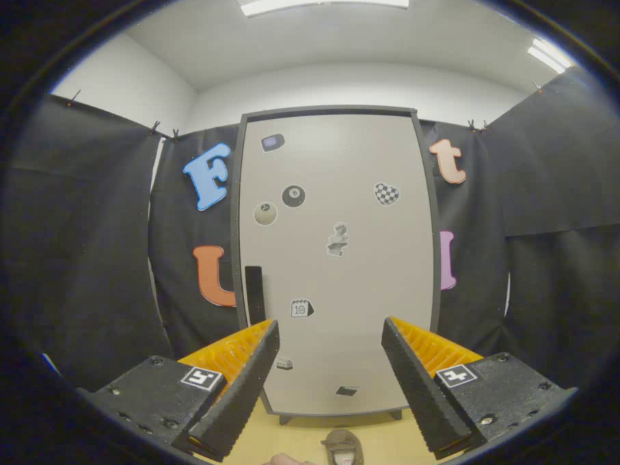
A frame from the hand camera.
Taking depth into account, what's the distance between the dark handle at <253, 294> and the shoe cabinet at <336, 260>? 15.7 cm.
By what amount is the surface at <174, 199> deeper than the dark handle at <253, 294>? 61.4 cm.
is the shoe cabinet at <336, 260> further away than 20 cm from cam
Return a boolean. True
